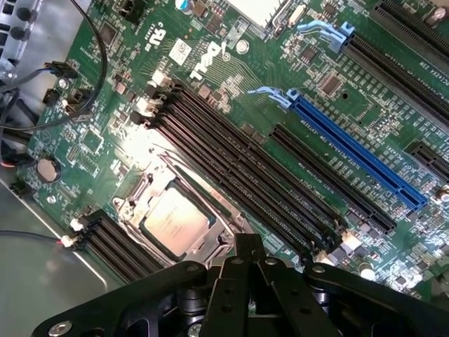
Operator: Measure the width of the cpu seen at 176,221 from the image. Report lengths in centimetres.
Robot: 3.9 centimetres.
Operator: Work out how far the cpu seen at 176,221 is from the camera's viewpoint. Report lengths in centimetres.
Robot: 19.9 centimetres.
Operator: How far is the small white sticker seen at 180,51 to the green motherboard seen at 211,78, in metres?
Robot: 0.027 metres.
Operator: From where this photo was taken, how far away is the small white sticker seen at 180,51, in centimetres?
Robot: 17.9 centimetres.
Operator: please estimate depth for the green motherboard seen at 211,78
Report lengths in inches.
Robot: 7.0 inches.
